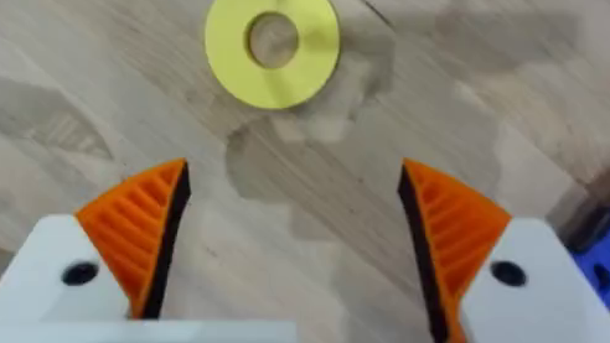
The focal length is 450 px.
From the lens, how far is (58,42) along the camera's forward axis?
315mm

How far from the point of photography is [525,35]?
11.52 inches

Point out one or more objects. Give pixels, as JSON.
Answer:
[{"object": "flat yellow ring", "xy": [273, 40]}]

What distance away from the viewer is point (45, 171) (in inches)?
13.50

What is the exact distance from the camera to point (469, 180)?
32.1 centimetres

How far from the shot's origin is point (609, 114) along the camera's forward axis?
303 millimetres

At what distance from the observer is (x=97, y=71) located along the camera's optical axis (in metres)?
0.319

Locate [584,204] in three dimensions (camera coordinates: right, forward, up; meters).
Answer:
(0.189, 0.320, -0.022)

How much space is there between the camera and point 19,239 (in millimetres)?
361

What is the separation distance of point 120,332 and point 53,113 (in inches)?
10.58

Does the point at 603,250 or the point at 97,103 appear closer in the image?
the point at 603,250

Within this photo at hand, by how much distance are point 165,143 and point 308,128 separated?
106 millimetres

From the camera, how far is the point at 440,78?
0.304 metres

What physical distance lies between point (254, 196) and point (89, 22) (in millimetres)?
171

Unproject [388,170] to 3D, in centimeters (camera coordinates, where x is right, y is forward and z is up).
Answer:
(5.9, 32.3, 0.1)

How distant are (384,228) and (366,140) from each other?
0.219 feet

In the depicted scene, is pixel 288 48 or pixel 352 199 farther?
pixel 352 199
